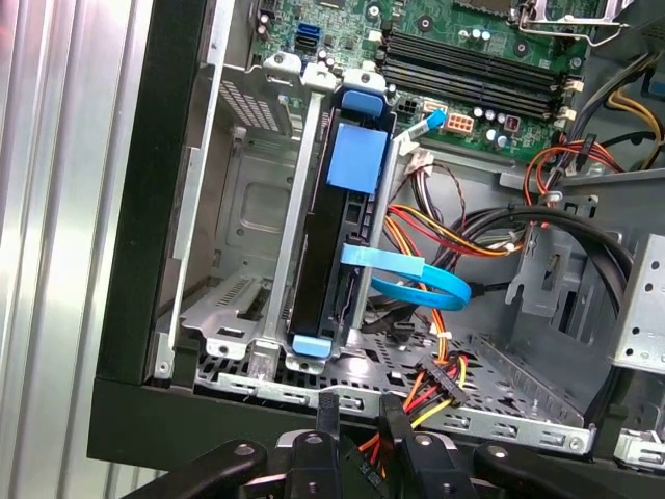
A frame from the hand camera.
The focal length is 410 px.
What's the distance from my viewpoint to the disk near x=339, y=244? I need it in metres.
The camera is 0.179 metres from the disk near x=339, y=244.
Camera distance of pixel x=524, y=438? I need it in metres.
I'd say 0.177 metres.
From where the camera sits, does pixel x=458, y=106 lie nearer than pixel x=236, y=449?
No.
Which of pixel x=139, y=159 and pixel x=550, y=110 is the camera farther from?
pixel x=550, y=110
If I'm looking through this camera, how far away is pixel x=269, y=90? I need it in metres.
Pixel x=269, y=90 sits about 0.193 metres away.
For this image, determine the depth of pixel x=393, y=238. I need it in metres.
Roughly 0.267 metres from the viewpoint.
